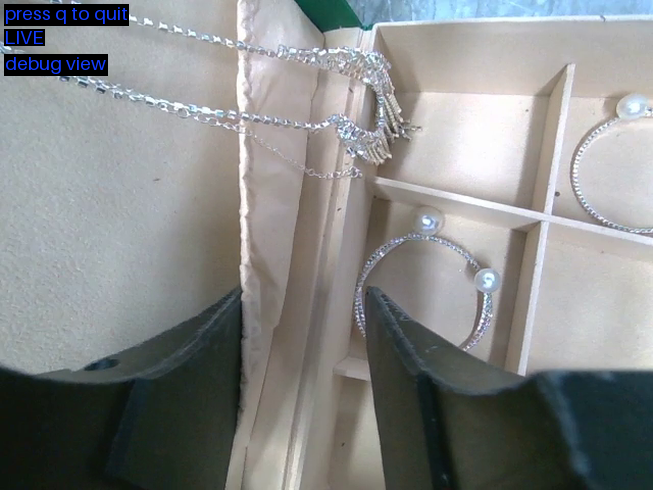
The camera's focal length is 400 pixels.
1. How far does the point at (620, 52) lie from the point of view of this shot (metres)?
0.164
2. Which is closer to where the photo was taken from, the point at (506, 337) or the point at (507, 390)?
point at (507, 390)
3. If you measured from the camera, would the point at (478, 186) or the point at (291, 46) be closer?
point at (291, 46)
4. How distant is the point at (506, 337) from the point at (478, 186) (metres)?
0.079
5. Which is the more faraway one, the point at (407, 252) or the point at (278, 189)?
point at (407, 252)
